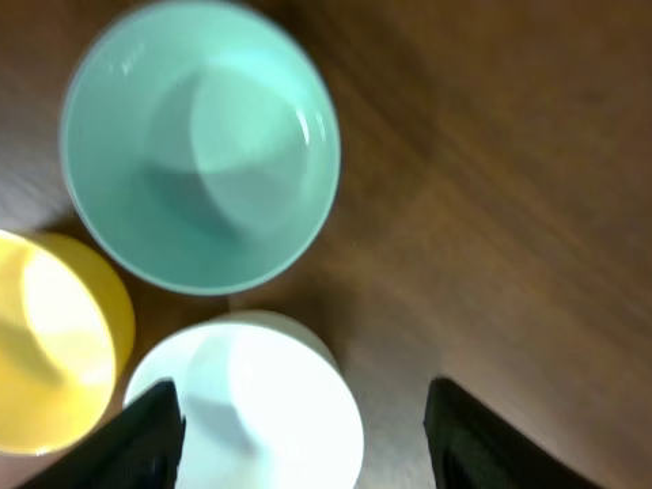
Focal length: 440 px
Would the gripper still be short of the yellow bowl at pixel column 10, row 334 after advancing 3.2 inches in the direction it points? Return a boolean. true
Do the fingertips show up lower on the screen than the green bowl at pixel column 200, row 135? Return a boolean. true
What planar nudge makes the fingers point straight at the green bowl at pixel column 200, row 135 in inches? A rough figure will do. left 2 inches, up 1 inch
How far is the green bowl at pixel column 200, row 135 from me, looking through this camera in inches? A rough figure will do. 9 inches
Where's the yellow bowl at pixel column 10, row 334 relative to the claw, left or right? left
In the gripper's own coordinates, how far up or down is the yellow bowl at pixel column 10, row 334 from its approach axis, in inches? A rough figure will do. down 4 inches
